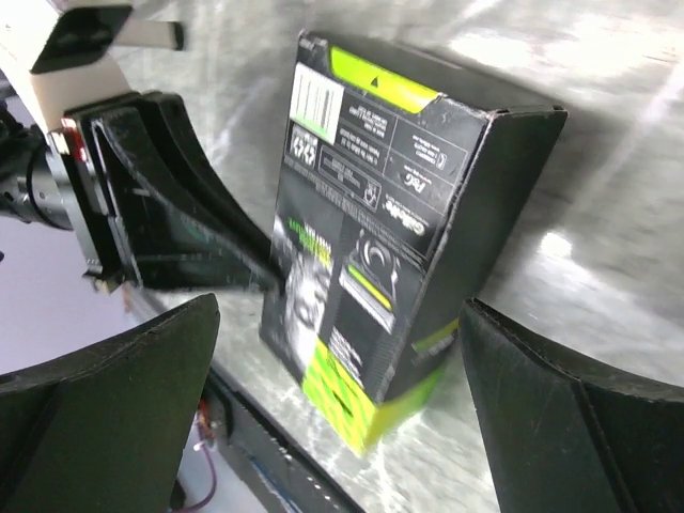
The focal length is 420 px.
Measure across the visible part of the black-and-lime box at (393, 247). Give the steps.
True size ≈ 10.7 cm
Edge pixels: (278, 190), (479, 289)
Apparent size = √((479 - 278)² + (289 - 190)²) = 224 px
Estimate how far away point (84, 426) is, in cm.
7.7
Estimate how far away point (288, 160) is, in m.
0.197
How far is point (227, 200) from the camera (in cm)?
23.6
